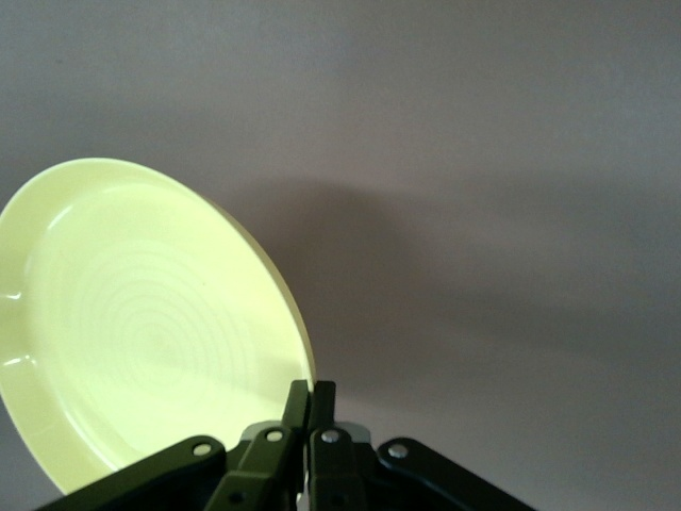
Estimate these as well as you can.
<question>Estimate the camera's range to the surface at 211,51.</question>
<answer>0.291 m</answer>
<question>Say the depth of the surface at 389,392.</question>
<answer>0.358 m</answer>
<question>Estimate how far from the lens the surface at 134,344 is.</question>
<answer>0.206 m</answer>
